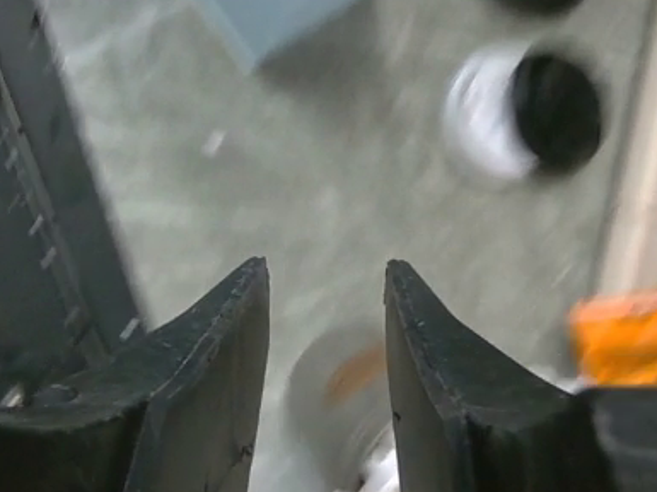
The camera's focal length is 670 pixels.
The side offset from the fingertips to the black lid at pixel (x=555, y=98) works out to 13.9 centimeters to the right.
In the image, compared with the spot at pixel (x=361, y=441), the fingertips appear higher.
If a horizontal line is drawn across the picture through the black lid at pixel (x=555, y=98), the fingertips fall below it.
